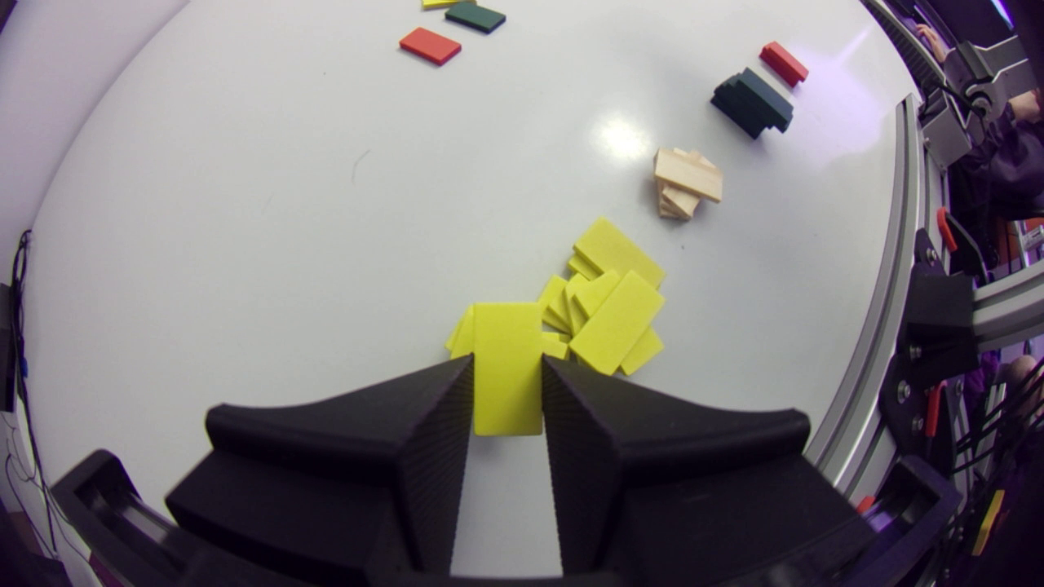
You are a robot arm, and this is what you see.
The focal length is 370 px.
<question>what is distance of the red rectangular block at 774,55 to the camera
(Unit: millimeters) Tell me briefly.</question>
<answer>Close to 214 mm.</answer>
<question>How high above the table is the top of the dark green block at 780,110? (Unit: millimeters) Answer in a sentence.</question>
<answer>Its top is 34 mm up.</answer>
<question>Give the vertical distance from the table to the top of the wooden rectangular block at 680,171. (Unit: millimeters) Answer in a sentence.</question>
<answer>Its top is 18 mm up.</answer>
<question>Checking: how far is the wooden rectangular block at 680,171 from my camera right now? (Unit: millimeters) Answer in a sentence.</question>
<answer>The camera is 174 mm from the wooden rectangular block at 680,171.</answer>
